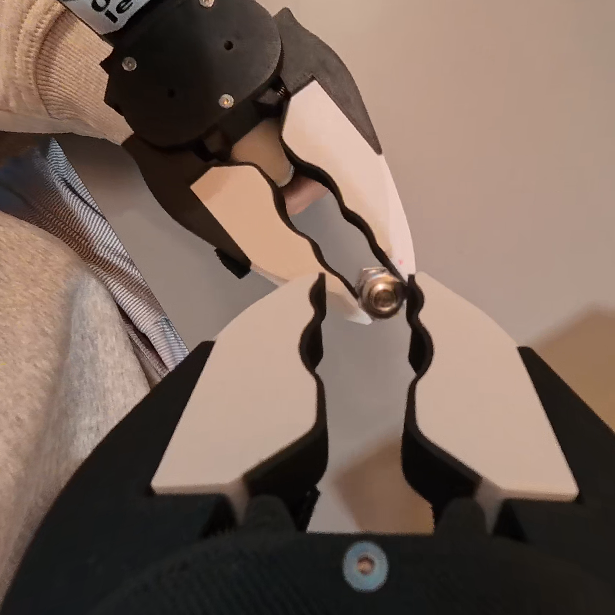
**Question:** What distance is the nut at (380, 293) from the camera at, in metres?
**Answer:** Approximately 0.15 m.

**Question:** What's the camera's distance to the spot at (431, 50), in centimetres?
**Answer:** Estimated at 26 cm.

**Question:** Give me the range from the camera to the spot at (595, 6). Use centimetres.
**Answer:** The camera is 24 cm from the spot at (595, 6).

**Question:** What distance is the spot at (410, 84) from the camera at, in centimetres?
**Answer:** Approximately 27 cm.

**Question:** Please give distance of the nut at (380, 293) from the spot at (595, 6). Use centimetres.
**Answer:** Roughly 29 cm in a straight line.

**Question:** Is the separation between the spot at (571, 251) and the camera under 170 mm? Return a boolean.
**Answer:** False

